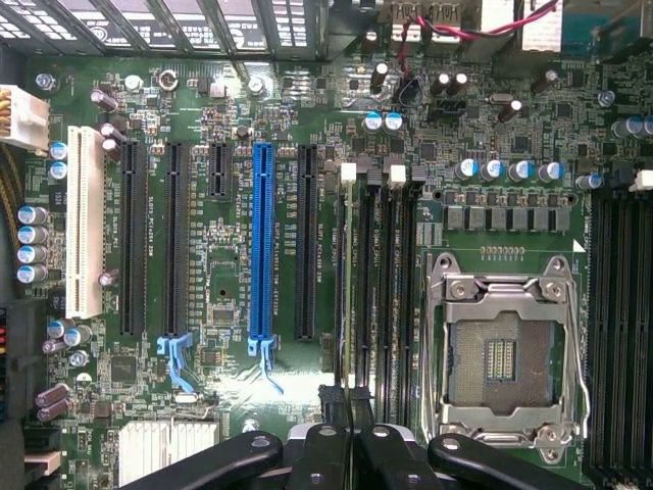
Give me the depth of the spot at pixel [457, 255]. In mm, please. 195mm
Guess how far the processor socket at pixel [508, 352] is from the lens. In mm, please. 194mm
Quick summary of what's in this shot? A dark gripper reaches in from the bottom edge over a green computer motherboard with expansion slots, memory slots and a metal-framed processor socket.
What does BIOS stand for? Basic Input/Output System
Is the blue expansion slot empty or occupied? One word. Empty
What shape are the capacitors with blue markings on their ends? They are cylindrical.
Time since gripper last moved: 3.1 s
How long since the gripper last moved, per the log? The gripper last moved 3.1 s ago.
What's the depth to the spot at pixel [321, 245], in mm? 194mm
